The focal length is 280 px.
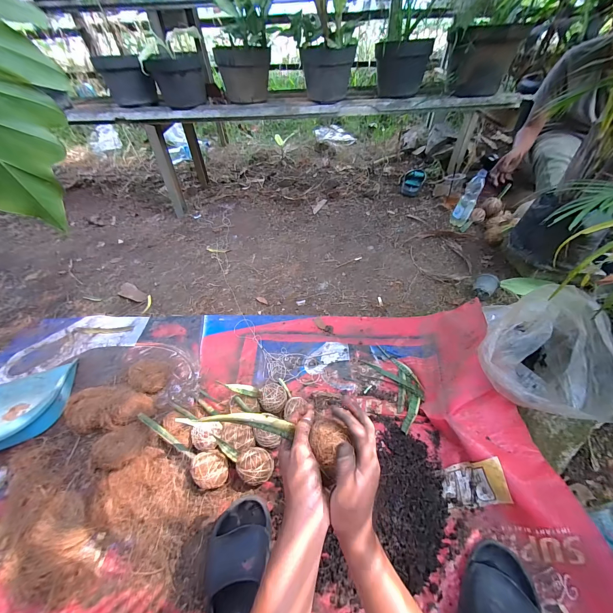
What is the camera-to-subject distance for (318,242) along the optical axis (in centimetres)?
124.4

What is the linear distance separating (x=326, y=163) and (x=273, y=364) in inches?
57.92

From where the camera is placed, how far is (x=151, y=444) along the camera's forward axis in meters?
0.642

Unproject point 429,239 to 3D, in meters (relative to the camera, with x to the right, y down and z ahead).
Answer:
(0.545, -0.299, 1.233)

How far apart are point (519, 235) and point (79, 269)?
5.642 feet

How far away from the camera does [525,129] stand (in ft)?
4.481

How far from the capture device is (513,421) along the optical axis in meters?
0.596

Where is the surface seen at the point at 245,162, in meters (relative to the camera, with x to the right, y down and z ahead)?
(-0.409, -0.957, 1.850)

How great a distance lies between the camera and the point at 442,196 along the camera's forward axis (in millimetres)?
1448

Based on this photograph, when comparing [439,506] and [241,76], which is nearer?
[439,506]

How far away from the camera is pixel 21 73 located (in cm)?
41.9

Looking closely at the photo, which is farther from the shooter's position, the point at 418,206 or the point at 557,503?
the point at 418,206

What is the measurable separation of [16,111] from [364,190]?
1380mm

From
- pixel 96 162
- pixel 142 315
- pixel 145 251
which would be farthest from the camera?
pixel 96 162

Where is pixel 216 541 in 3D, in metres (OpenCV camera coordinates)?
(-0.164, 0.425, 0.503)

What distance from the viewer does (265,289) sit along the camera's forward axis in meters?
1.034

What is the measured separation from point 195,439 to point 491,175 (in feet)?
5.309

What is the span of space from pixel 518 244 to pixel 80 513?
4.730 feet

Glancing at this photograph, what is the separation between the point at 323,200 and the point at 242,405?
117.5 cm

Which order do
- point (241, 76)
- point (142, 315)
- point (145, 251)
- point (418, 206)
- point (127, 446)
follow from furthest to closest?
point (418, 206) → point (145, 251) → point (241, 76) → point (142, 315) → point (127, 446)

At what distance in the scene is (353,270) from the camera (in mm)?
1102

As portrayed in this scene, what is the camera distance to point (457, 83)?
3.528ft
